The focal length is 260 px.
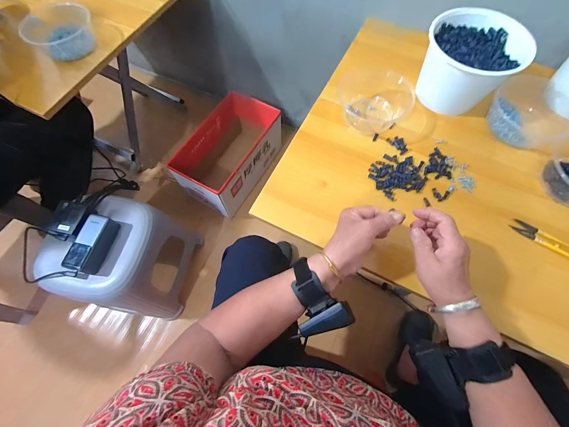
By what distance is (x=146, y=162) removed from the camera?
1.101 meters

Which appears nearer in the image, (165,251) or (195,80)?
(165,251)

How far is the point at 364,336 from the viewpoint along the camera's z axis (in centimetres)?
80.6

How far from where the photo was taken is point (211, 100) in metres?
1.092

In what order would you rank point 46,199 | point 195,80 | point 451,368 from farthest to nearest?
point 195,80
point 46,199
point 451,368

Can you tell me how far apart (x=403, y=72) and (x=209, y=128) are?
62.9 centimetres

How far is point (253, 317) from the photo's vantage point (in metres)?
0.321

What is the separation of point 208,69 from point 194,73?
0.064 meters

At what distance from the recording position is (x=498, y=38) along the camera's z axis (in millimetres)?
463

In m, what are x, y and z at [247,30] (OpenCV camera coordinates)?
(-0.113, -0.549, 0.795)

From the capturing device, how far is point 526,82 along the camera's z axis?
20.95 inches

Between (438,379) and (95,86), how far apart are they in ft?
4.945

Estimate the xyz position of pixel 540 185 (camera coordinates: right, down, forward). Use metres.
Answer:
(0.430, -0.047, 0.443)

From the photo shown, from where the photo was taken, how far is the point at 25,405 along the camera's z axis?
0.763 meters

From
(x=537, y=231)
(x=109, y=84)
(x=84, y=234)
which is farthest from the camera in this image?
(x=109, y=84)

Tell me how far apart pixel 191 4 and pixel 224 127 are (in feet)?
1.275

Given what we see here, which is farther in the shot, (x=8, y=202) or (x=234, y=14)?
(x=234, y=14)

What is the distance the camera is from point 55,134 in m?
0.659

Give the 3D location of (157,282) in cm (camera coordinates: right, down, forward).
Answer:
(-34.1, 18.5, 70.7)

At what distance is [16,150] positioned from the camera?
607 millimetres

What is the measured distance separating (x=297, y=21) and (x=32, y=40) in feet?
2.064

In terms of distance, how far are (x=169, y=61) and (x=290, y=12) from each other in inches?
22.50
